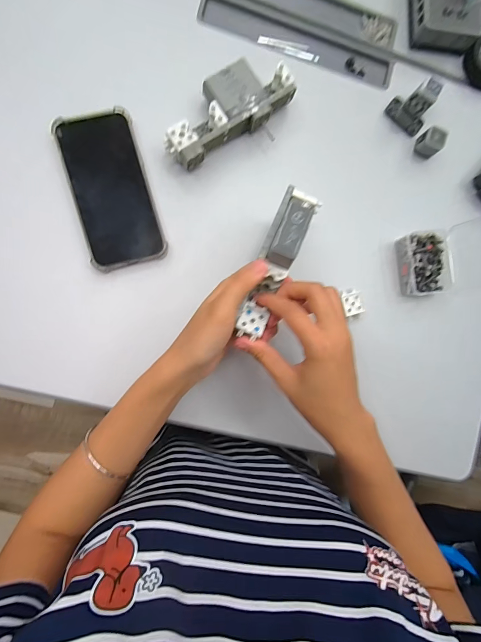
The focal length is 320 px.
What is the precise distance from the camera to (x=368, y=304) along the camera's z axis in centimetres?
42.3

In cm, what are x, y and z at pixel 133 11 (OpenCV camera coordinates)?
(-12.0, -34.5, 36.2)

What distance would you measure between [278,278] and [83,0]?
0.380 m

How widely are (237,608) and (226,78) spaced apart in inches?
17.73

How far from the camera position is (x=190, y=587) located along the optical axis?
18.4 cm

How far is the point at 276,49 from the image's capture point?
389 millimetres

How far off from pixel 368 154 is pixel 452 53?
6.93 inches

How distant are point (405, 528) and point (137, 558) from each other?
253 mm

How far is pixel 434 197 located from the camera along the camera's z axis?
15.87 inches

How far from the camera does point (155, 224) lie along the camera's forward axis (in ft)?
1.160

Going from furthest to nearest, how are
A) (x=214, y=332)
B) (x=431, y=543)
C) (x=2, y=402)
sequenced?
(x=2, y=402) → (x=431, y=543) → (x=214, y=332)

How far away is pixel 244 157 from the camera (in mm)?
379

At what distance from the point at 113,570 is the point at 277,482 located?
159 millimetres

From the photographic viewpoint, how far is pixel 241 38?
1.257ft

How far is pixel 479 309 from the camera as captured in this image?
16.24 inches

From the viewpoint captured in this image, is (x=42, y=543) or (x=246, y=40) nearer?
(x=42, y=543)

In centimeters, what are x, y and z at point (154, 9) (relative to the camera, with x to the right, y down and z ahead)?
(-9.7, -35.0, 36.5)

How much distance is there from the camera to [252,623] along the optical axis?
0.175 meters

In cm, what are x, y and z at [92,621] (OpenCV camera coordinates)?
(-7.5, 15.3, 16.5)

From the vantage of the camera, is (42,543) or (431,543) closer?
(42,543)

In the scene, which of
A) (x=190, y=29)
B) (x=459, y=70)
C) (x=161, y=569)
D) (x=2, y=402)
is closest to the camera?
(x=161, y=569)

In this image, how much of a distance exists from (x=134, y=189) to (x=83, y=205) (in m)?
0.057

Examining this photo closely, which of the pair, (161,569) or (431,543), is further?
(431,543)
